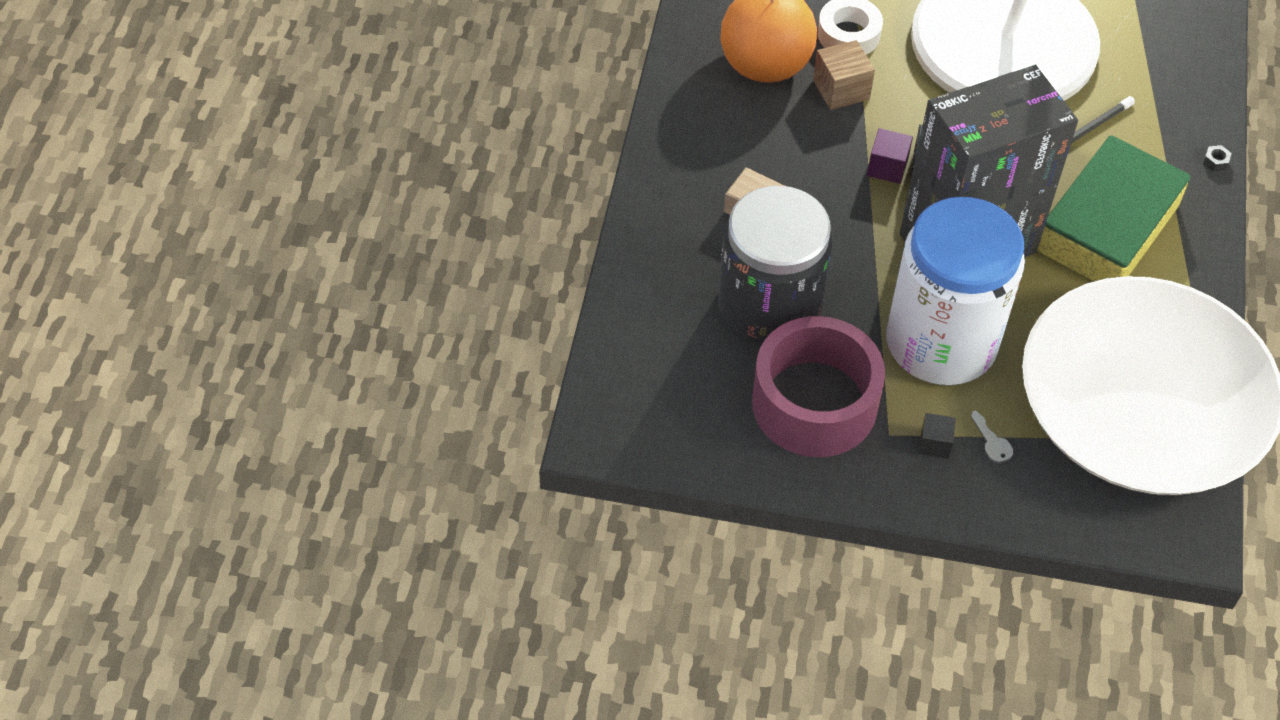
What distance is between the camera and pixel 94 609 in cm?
220.0

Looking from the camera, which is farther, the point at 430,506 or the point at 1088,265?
the point at 430,506

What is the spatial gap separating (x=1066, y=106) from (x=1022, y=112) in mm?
34

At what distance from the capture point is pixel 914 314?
138.3 centimetres

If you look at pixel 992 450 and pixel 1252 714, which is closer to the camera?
pixel 992 450

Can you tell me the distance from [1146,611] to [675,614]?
1.843 feet

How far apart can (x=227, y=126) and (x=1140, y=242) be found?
1.527 m

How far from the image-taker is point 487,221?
2535mm

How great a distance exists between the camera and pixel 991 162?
1374mm

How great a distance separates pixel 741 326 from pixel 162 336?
1.198 meters

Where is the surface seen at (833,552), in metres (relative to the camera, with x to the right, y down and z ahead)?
(0.235, 0.233, 2.258)

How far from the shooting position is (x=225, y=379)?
2.384 metres

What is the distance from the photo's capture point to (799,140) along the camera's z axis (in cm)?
157.7

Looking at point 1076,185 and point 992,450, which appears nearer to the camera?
point 992,450

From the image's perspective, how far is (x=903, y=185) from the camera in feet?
5.088

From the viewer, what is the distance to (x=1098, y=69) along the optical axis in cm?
162.8

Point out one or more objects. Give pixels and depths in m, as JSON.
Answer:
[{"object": "bowl", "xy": [1152, 385], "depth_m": 1.438}, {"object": "jar", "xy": [773, 260], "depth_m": 1.374}]

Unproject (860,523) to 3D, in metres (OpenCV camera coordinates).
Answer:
(0.162, 0.120, 1.371)
